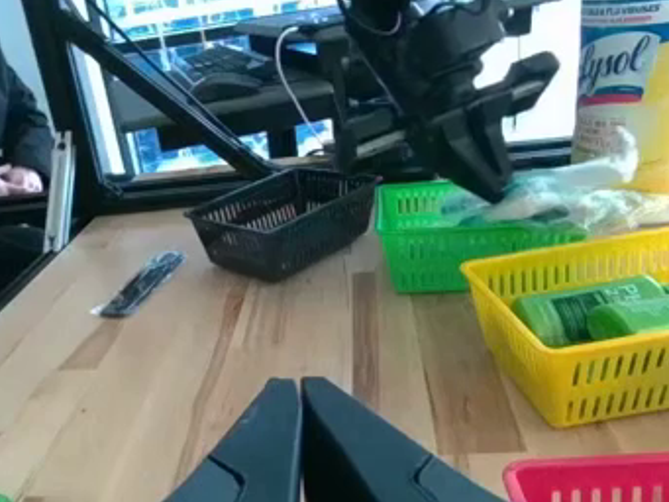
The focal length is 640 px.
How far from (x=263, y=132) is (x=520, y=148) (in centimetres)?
46.1

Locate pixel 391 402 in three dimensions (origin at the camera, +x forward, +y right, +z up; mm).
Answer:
(385, 33, -91)

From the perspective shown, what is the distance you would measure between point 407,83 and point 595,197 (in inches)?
5.95

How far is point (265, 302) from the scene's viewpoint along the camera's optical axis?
0.520m

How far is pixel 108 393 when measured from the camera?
0.413 m

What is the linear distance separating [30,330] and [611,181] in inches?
17.60

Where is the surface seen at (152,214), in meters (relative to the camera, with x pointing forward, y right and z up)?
(0.768, -0.225, 0.045)

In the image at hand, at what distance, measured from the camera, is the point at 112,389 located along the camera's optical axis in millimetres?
418

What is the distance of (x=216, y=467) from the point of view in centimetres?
7.0

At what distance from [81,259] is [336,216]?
10.88 inches

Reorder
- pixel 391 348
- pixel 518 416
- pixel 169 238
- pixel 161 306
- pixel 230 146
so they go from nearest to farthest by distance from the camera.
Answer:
pixel 518 416
pixel 391 348
pixel 161 306
pixel 169 238
pixel 230 146

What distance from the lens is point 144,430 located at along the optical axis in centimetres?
37.4

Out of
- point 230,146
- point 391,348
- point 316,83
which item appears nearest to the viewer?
point 391,348

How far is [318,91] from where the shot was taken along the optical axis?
1.096 meters

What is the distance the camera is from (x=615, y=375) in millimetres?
337

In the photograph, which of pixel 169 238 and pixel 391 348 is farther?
pixel 169 238

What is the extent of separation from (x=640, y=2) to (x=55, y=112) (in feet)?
1.949

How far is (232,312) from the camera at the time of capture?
1.672ft

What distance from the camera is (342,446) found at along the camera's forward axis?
7.8 centimetres

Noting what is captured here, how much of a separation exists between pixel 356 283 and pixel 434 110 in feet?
0.501

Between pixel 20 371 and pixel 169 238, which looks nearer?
pixel 20 371

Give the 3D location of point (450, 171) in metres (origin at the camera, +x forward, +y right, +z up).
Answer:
(0.486, 0.082, 0.057)

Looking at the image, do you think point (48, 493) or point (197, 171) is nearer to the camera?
point (48, 493)
